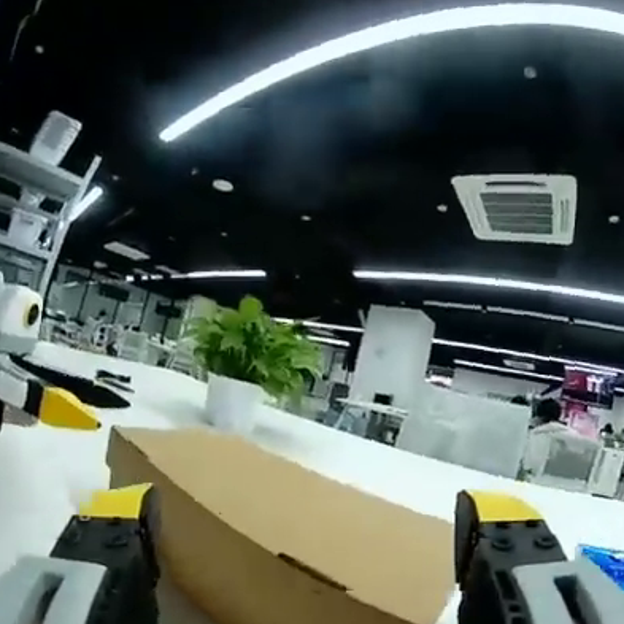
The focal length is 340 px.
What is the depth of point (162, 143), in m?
2.592
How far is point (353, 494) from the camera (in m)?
0.267
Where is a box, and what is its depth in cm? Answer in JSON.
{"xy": [327, 578], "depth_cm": 12.8}
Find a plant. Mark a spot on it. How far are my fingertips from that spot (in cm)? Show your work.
Where the fingertips would meet: pixel (324, 478), depth ≈ 12.8 cm
Plant: pixel (243, 345), depth ≈ 76.3 cm
Forward = object depth - fingertip depth = 76.3 - 12.8 = 63.5 cm
Right of the fingertips ≈ -13.3 cm
Down from the fingertips ≈ -4.8 cm
Total distance = √(forward² + right² + down²) = √(63.5² + (-13.3)² + (-4.8)²) = 65.1 cm
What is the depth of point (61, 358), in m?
1.029
